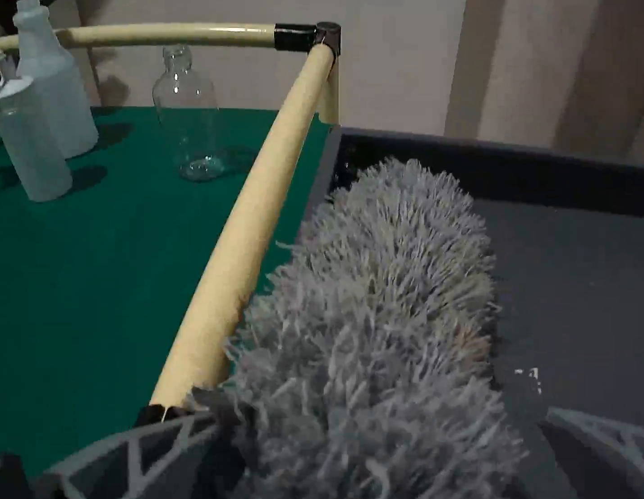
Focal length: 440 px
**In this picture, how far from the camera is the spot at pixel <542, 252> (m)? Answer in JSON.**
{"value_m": 0.342}

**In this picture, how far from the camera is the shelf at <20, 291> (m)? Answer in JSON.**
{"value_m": 0.393}

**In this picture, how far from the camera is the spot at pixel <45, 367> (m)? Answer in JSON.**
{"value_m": 0.331}

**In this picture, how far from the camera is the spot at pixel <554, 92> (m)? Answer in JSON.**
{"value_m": 1.541}

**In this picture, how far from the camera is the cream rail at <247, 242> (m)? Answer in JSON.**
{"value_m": 0.248}

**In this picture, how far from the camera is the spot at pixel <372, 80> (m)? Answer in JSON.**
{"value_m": 1.440}

